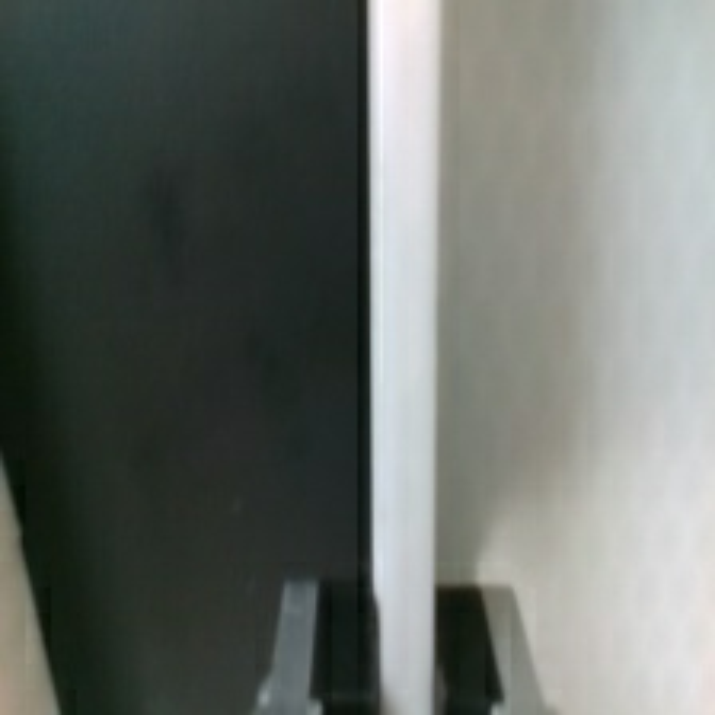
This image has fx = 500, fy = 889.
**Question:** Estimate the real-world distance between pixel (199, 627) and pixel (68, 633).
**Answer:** 3.6 centimeters.

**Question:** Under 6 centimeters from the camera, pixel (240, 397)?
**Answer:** No.

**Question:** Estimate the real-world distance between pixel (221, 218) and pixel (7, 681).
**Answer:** 8.2 centimeters.

